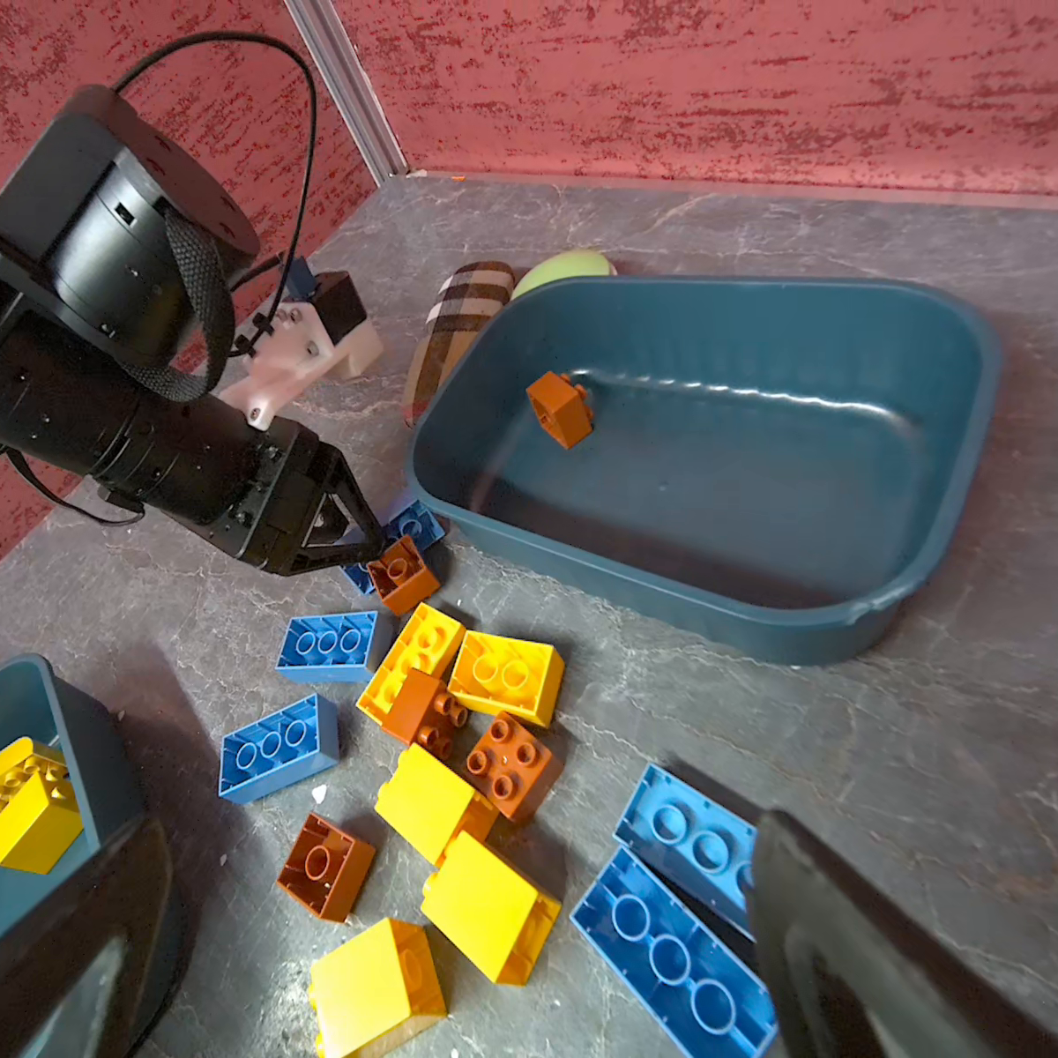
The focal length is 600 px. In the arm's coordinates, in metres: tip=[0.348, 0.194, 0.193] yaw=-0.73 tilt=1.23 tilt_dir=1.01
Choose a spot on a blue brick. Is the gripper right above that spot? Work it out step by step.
Blue brick: pixel (685, 975)
Going straight down, the gripper lands at: (639, 971)
Error right in the image ≈ 0.015 m
Error up in the image ≈ -0.002 m
Image right, in the arm's axes = (cos(yaw), sin(yaw)) = (cos(-0.73), sin(-0.73)) = (0.745, -0.667)
Image up, in the arm's axes = (-sin(yaw), cos(yaw)) = (0.667, 0.745)
Move = error right * image right + error up * image up = 0.015 * (0.745, -0.667) + (-0.002) * (0.667, 0.745) = (0.010, -0.011) m
New position = tip + move = (0.348, 0.194) + (0.010, -0.011) = (0.358, 0.183) m
Length of the move = sqrt(0.010^2 + (-0.011)^2) = 0.015 m
Lined up (within 0.02 m)? 0.015 < 0.02, so yes
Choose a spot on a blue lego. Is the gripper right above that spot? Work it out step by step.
Blue lego: pixel (339, 644)
Going straight down, the gripper lands at: (639, 971)
Error right in the image ≈ -0.136 m
Error up in the image ≈ 0.149 m
Image right, in the arm's axes = (cos(yaw), sin(yaw)) = (cos(-0.73), sin(-0.73)) = (0.745, -0.667)
Image up, in the arm's axes = (-sin(yaw), cos(yaw)) = (0.667, 0.745)
Move = error right * image right + error up * image up = -0.136 * (0.745, -0.667) + 0.149 * (0.667, 0.745) = (-0.002, 0.202) m
New position = tip + move = (0.348, 0.194) + (-0.002, 0.202) = (0.346, 0.396) m
Length of the move = sqrt((-0.002)^2 + 0.202^2) = 0.202 m
Lined up (within 0.02 m)? 0.202 >= 0.02, so no
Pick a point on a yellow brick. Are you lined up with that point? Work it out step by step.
Yellow brick: pixel (374, 994)
Going straight down, the gripper lands at: (639, 971)
Error right in the image ≈ -0.099 m
Error up in the image ≈ -0.002 m
Image right, in the arm's axes = (cos(yaw), sin(yaw)) = (cos(-0.73), sin(-0.73)) = (0.745, -0.667)
Image up, in the arm's axes = (-sin(yaw), cos(yaw)) = (0.667, 0.745)
Move = error right * image right + error up * image up = -0.099 * (0.745, -0.667) + (-0.002) * (0.667, 0.745) = (-0.075, 0.065) m
New position = tip + move = (0.348, 0.194) + (-0.075, 0.065) = (0.273, 0.259) m
Length of the move = sqrt((-0.075)^2 + 0.065^2) = 0.099 m
Lined up (within 0.02 m)? 0.099 >= 0.02, so no
